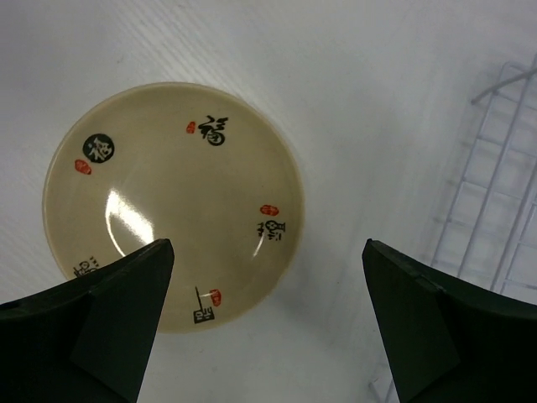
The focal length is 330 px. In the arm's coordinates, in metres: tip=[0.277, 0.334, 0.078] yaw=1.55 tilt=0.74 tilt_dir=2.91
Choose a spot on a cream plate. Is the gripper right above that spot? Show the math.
Cream plate: pixel (176, 161)
Spot straight below the gripper: (247, 218)
Offset right in the image ≈ -0.044 m
Offset up in the image ≈ 0.037 m
Image right, in the arm's axes = (cos(yaw), sin(yaw)) = (cos(1.55), sin(1.55)) = (0.021, 1.000)
Image up, in the arm's axes = (-sin(yaw), cos(yaw)) = (-1.000, 0.021)
Move = offset right × image right + offset up × image up = -0.044 × (0.021, 1.000) + 0.037 × (-1.000, 0.021) = (-0.038, -0.043) m
New position = tip + move = (0.277, 0.334) + (-0.038, -0.043) = (0.239, 0.291) m
Length of the move = √((-0.038)² + (-0.043)²) = 0.057 m
Lined up (within 0.02 m)? 0.057 ≥ 0.02, so no
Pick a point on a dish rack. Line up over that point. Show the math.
Dish rack: pixel (487, 243)
Spot straight below the gripper: (247, 218)
Offset right in the image ≈ 0.188 m
Offset up in the image ≈ -0.028 m
Image right, in the arm's axes = (cos(yaw), sin(yaw)) = (cos(1.55), sin(1.55)) = (0.021, 1.000)
Image up, in the arm's axes = (-sin(yaw), cos(yaw)) = (-1.000, 0.021)
Move = offset right × image right + offset up × image up = 0.188 × (0.021, 1.000) + (-0.028) × (-1.000, 0.021) = (0.032, 0.187) m
New position = tip + move = (0.277, 0.334) + (0.032, 0.187) = (0.309, 0.521) m
Length of the move = √(0.032² + 0.187²) = 0.190 m
Lined up before the move (within 0.02 m)? 0.190 ≥ 0.02, so no
